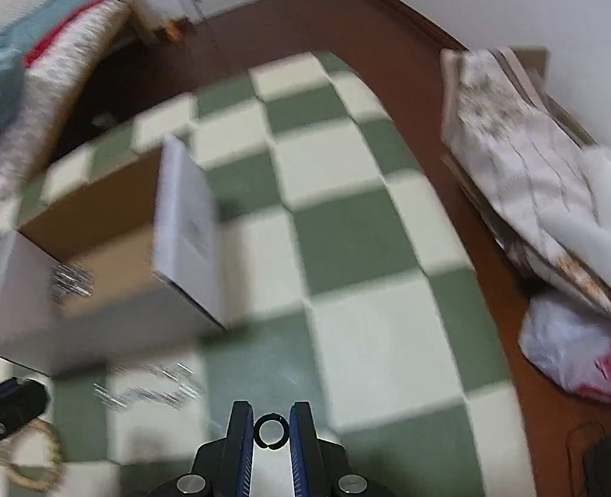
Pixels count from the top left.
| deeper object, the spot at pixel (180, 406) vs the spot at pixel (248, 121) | The spot at pixel (248, 121). |
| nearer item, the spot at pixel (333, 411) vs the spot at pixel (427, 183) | The spot at pixel (333, 411). |
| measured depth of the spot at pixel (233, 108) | 0.368m. |
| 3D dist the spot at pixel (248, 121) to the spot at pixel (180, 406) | 0.268m. |
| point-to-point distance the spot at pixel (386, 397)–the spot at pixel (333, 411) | 0.031m. |
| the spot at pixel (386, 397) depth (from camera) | 0.186m. |
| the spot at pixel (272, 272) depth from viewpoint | 0.245m. |
